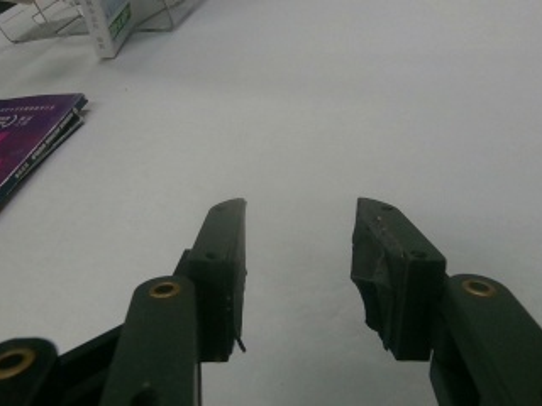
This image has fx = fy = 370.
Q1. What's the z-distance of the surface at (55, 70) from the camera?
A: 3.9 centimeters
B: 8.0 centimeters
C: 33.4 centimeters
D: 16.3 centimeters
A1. C

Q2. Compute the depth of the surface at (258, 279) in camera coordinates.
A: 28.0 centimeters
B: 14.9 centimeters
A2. B

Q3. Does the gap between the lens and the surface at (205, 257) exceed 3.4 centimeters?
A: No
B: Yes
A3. B

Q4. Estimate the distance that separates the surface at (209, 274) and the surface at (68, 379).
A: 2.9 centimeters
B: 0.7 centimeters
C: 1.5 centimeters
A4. A

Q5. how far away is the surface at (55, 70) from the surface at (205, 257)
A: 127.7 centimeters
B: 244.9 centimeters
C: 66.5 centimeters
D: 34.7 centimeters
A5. D

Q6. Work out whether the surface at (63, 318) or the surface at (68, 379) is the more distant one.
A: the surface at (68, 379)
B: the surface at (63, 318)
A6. B

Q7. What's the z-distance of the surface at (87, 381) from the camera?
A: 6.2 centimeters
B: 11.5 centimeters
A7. A

